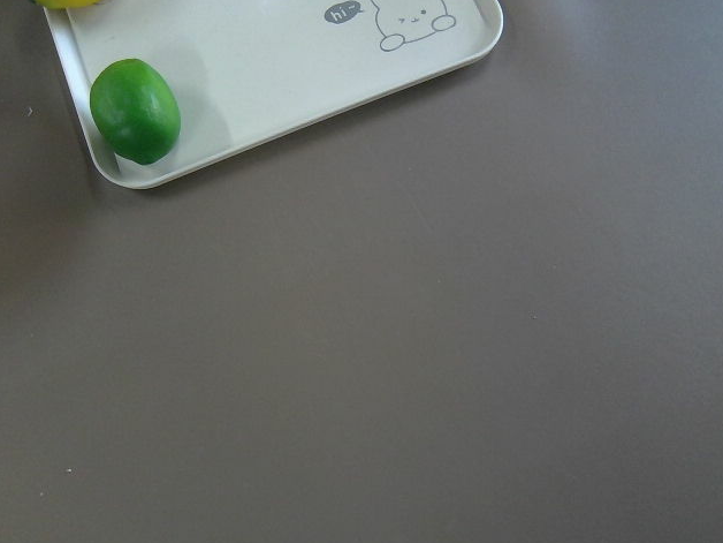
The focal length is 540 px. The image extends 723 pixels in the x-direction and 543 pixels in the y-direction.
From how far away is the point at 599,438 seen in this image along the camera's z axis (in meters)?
0.336

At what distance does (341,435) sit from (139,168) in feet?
0.749

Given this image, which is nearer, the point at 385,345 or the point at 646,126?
the point at 385,345

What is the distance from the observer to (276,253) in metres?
0.364

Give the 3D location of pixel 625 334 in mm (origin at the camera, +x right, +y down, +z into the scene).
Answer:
(172, 41, 348)

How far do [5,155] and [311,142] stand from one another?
22.0 centimetres

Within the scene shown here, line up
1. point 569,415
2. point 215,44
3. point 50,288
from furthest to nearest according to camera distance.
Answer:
point 215,44 → point 50,288 → point 569,415

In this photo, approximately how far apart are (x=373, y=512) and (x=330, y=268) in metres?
0.157

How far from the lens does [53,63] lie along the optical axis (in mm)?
397

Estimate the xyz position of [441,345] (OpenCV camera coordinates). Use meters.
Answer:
(0.052, 0.048, 0.350)

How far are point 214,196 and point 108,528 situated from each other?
0.733 ft

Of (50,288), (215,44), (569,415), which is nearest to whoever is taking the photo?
(569,415)

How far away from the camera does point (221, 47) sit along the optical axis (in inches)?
15.50

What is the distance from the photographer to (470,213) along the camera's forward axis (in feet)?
1.204

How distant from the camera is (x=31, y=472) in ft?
1.114

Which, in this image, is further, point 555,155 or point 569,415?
point 555,155

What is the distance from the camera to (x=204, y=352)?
352 millimetres

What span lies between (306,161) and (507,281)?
161 millimetres

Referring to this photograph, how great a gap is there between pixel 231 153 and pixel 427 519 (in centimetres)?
27.2

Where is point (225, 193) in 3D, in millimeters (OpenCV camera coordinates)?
(-95, -55, 374)

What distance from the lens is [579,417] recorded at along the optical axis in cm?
33.8

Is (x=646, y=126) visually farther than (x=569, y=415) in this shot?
Yes

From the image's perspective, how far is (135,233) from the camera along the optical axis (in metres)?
0.369
